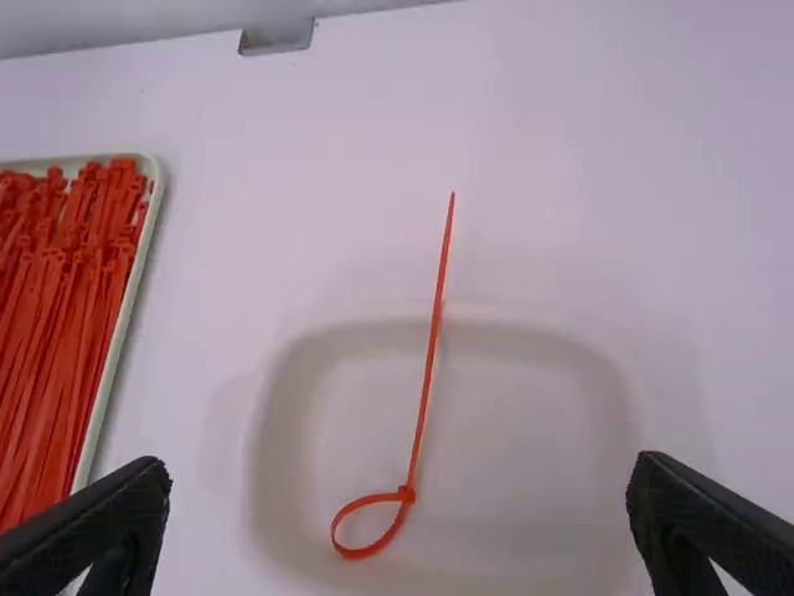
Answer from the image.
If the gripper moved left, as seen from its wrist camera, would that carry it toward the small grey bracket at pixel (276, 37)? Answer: yes
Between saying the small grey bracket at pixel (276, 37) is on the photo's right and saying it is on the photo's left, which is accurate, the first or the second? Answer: the second
